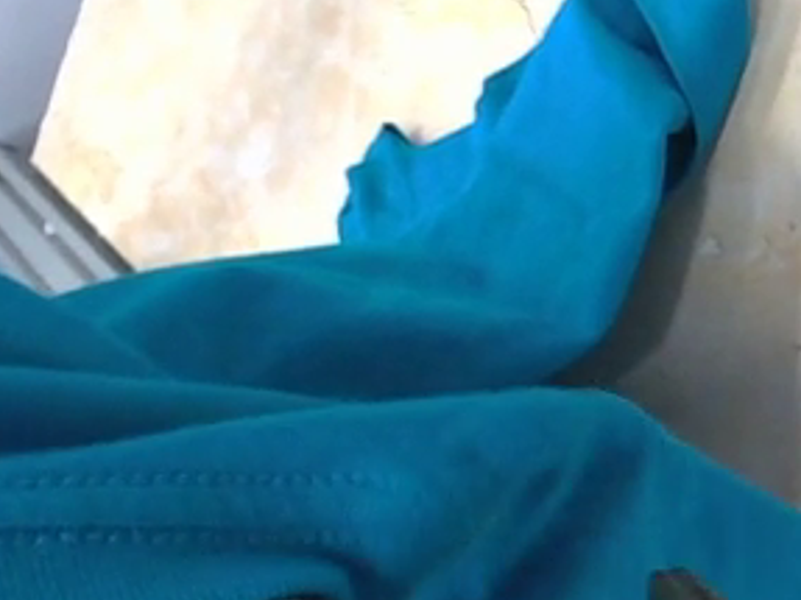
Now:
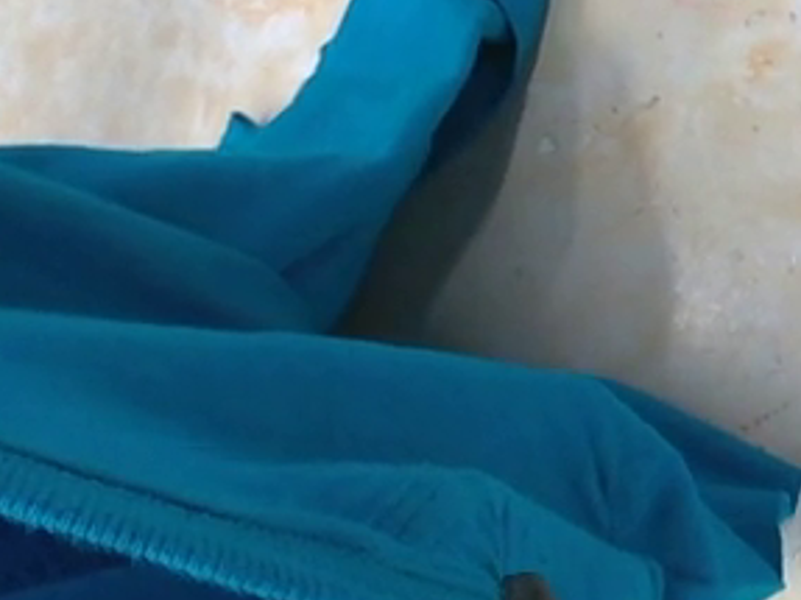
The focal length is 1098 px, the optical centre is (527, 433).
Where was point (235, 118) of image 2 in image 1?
[387, 129]
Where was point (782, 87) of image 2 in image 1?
out of view
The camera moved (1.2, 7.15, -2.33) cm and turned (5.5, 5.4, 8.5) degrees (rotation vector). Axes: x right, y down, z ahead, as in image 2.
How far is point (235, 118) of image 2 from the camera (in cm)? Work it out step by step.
Same point in image 1: (387, 129)
Lens distortion: small
With the camera's turn undone = (387, 129) rotated by (-5.5, -5.4, -8.5) degrees = (249, 267)
Shift in y = 267 - 118 = 149 px
Pixels from centre = 267 - 433 = -166 px
Depth = (focal length × move down - pixels from centre × move ahead) / shift = (1098 × 7.15 - (-166) × (-2.33)) / 149 = (7850.7 - 386.78) / 149 = 7463.92 / 149 = 50.1 cm
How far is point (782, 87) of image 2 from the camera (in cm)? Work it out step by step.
Same point in image 1: out of view, so can't triangulate
Depth by eye ≈ 34.4 cm
